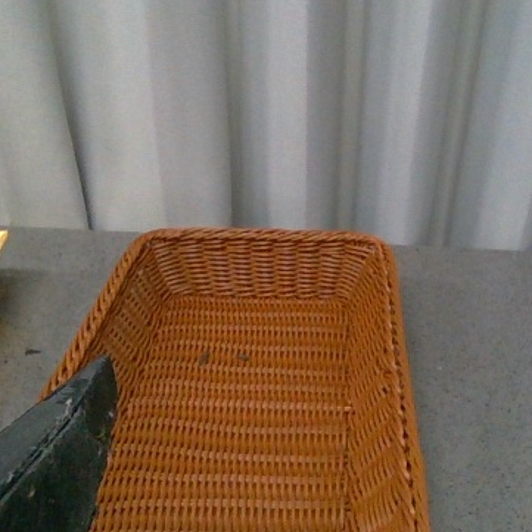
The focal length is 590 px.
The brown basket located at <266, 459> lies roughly 33.3 cm from the fingertips.
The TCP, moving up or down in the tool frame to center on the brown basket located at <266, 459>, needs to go 26.5 cm down.
